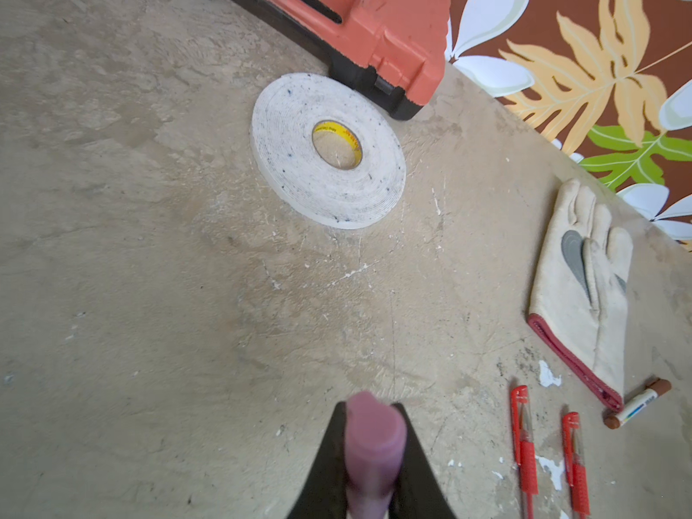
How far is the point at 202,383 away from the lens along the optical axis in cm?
14.6

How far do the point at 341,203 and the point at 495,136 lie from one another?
25.3 centimetres

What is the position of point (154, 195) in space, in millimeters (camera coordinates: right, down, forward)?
(-103, -33, 166)

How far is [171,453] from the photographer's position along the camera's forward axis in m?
0.134

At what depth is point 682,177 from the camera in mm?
429

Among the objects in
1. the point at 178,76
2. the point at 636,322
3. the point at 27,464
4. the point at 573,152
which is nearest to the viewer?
the point at 27,464

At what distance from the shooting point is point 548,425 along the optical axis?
0.225 meters

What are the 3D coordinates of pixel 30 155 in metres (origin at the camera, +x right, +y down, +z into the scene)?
(-0.149, -0.046, 0.150)

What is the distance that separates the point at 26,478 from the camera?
117 millimetres

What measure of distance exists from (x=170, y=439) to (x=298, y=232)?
117mm

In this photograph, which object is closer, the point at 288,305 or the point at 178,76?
the point at 288,305

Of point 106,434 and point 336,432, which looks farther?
point 106,434

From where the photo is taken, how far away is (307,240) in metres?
0.193

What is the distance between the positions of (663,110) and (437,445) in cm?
51.7

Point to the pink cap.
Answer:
(375, 449)

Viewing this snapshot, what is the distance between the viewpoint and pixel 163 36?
0.200m

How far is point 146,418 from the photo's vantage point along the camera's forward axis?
13.5 centimetres

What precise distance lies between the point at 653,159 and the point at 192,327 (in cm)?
64.8
